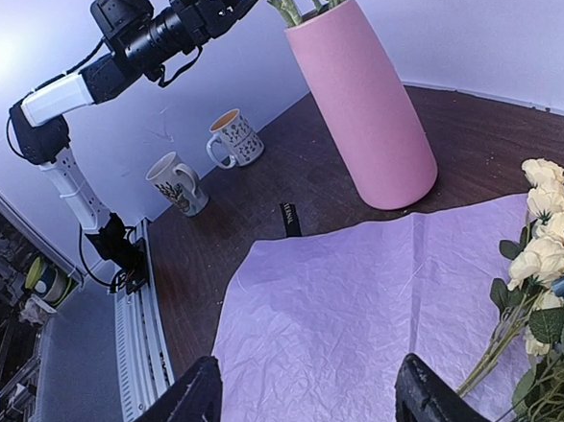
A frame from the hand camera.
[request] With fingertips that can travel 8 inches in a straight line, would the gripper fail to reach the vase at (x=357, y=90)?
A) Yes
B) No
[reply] A) Yes
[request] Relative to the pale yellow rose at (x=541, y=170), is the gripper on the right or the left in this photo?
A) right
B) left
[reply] B) left
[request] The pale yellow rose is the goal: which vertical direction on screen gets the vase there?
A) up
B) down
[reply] B) down
